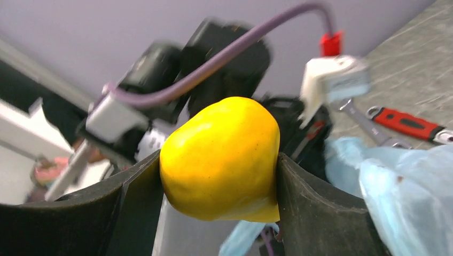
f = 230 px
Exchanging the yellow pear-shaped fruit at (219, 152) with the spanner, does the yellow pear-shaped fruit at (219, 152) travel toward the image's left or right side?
right

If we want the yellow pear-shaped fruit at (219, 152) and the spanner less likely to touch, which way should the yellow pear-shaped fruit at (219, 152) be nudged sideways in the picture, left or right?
left

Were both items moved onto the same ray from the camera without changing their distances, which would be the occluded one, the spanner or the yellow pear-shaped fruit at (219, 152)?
the spanner

